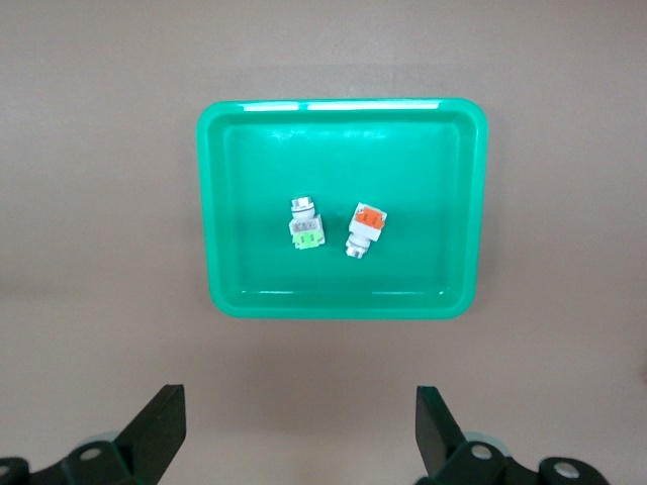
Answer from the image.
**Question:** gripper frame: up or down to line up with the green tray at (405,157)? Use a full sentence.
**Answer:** For pointing at the green tray at (405,157), the required vertical shift in gripper coordinates is up.

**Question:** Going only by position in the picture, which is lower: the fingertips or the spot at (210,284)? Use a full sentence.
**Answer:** In the picture, the fingertips appear lower than the spot at (210,284).

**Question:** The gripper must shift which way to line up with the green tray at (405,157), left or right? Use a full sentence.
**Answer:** Relative to my fingers, the green tray at (405,157) is on my right.

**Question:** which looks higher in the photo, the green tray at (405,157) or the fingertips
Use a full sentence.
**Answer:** The green tray at (405,157) is higher in the photo.

